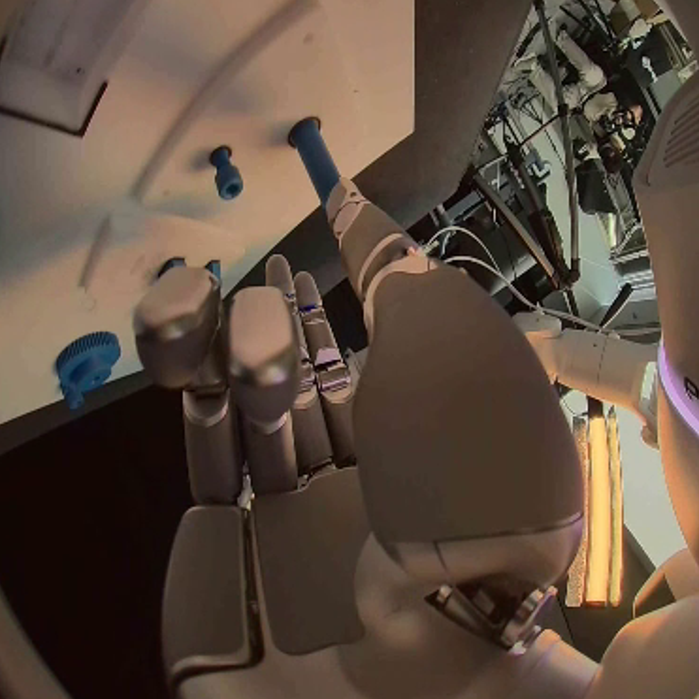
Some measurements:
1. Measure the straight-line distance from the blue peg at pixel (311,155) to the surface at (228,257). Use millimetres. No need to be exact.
128 mm
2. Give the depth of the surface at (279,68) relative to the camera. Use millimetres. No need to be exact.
84 mm
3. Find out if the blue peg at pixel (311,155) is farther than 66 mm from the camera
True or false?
true
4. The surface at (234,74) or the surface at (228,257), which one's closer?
the surface at (234,74)
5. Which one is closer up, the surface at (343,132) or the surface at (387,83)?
the surface at (387,83)
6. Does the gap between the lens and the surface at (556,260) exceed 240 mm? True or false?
true
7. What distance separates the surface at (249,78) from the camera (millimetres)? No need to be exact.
79 mm
